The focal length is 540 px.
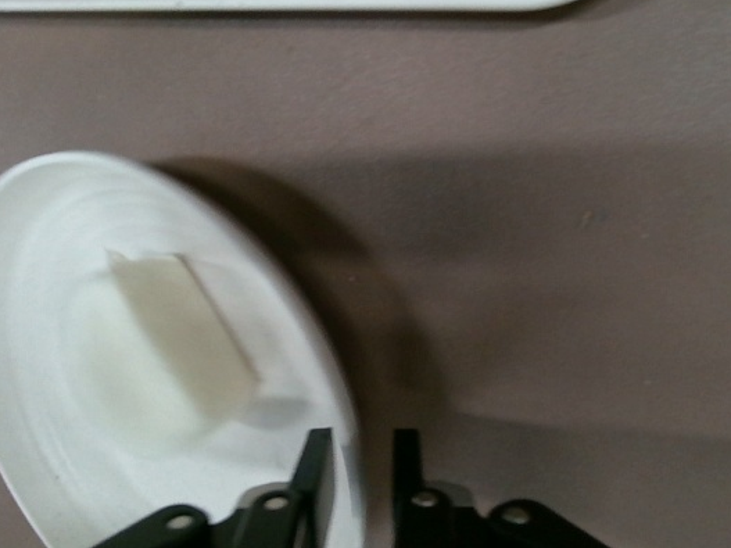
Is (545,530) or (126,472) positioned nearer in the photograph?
(545,530)

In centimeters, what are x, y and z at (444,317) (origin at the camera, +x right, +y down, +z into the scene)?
(2.3, 1.2, 15.5)

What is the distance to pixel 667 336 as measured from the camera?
129 millimetres

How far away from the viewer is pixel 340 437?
0.16 meters

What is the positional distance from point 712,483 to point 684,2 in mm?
117

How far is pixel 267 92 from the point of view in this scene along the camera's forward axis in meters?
0.16

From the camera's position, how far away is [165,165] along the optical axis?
0.618 ft

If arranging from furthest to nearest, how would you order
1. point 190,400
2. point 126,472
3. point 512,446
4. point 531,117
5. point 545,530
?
point 126,472
point 190,400
point 512,446
point 531,117
point 545,530

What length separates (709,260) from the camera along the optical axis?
121mm

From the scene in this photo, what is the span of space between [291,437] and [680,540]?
0.12 meters

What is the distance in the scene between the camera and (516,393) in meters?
0.15

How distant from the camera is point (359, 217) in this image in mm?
160

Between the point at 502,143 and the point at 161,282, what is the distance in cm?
11.6

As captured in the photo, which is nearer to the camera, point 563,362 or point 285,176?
point 563,362

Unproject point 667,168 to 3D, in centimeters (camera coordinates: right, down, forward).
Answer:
(7.1, -2.5, 12.0)

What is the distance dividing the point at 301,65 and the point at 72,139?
10.5 cm

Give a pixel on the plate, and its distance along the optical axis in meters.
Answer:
(33, 344), 0.239 meters

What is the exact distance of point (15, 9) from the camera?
0.20 m
